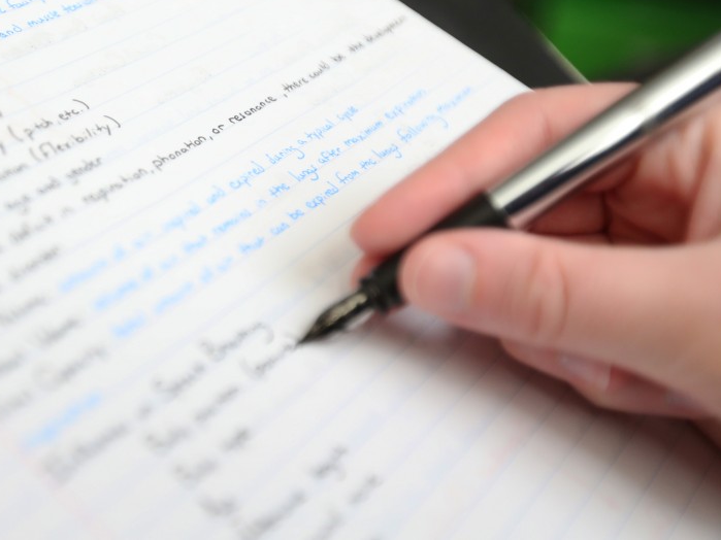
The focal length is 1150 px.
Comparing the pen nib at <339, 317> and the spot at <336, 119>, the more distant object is the spot at <336, 119>.
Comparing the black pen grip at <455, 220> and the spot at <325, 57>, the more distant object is the spot at <325, 57>.
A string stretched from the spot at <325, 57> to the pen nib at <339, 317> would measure 7.4 cm.
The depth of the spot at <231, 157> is 23.7 cm.
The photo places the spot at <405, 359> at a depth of 22.0 cm.
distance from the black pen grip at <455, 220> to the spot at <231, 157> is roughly 4.8 cm
